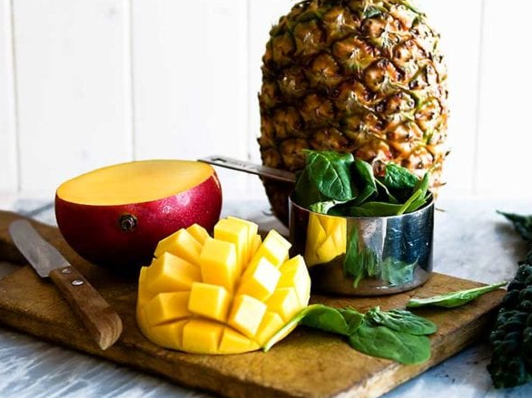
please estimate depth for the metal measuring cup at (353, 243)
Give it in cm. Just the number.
82.4

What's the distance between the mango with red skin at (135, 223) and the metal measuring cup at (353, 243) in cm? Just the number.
13.8

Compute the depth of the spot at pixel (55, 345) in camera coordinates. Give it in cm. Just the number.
80.3

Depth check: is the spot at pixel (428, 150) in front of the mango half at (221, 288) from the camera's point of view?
no

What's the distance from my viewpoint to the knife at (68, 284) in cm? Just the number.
81.8

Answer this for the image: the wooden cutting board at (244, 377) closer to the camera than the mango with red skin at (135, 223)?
yes

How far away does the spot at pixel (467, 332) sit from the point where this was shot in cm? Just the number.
80.0

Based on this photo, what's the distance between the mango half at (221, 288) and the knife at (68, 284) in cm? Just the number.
13.0

